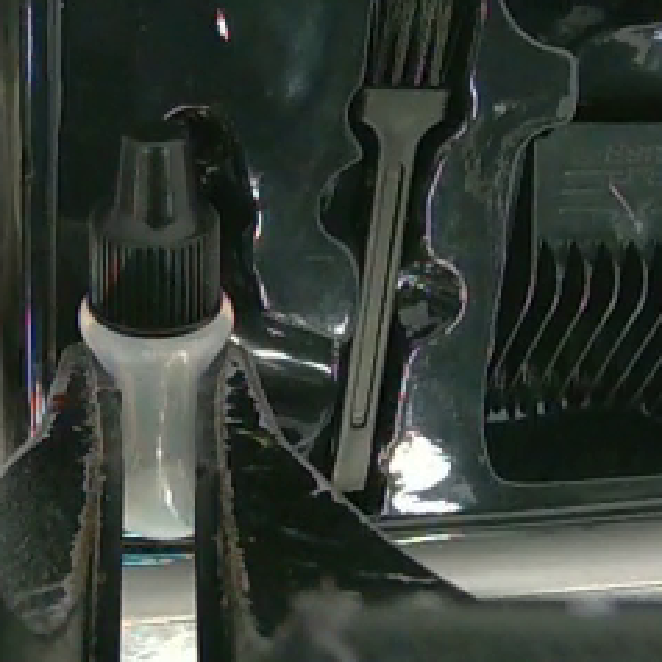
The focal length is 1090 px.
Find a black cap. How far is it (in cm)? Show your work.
Location: (154, 237)
Endpoints: (154, 129), (154, 335)
Span in pixels = 335 − 129 = 206 px
Real span ≈ 2.4 cm
Distance = focal length × real span ÷ span in pixels = 1090 × 2.4 ÷ 206 = 12.7 cm
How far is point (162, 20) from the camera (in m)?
0.14
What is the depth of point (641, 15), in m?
0.16
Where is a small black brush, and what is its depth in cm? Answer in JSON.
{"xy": [415, 26], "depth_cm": 14.6}
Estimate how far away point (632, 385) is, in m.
0.18
